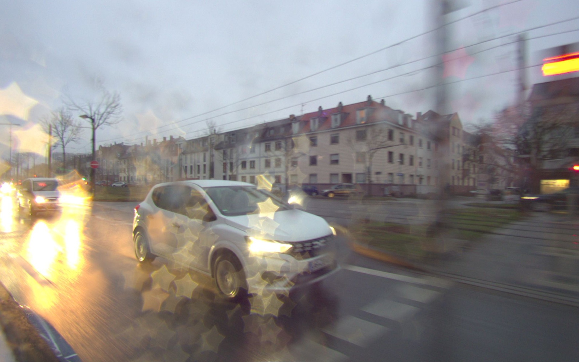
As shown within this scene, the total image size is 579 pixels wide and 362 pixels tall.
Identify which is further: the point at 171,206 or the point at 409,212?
the point at 409,212

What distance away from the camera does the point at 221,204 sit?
18.8ft

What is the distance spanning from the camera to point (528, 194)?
14.0m

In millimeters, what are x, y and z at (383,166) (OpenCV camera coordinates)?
(13327, -1718, 40637)

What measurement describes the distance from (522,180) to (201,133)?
90.3 feet

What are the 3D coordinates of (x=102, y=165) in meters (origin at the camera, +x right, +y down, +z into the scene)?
(-14.25, -1.11, 23.53)

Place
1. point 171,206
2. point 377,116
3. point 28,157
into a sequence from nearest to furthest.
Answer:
point 171,206
point 377,116
point 28,157

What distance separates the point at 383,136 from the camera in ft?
134

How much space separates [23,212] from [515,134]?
75.3 feet

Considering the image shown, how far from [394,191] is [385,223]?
1412 inches

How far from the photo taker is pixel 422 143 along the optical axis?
5041 cm

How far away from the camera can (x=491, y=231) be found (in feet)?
27.4

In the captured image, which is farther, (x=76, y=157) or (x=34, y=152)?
(x=34, y=152)

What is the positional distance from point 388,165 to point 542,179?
56.5 feet

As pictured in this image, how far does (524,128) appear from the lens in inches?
552

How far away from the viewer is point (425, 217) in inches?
485

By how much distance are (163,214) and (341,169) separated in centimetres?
4167

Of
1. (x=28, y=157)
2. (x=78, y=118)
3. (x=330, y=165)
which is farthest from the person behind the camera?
(x=28, y=157)

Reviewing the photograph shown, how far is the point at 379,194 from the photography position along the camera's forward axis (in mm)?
40881

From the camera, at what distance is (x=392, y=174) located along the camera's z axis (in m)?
42.4

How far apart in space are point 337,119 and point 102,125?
32.0 metres

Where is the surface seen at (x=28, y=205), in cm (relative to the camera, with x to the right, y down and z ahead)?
(-1142, 110, 1338)

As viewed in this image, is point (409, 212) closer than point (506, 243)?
No
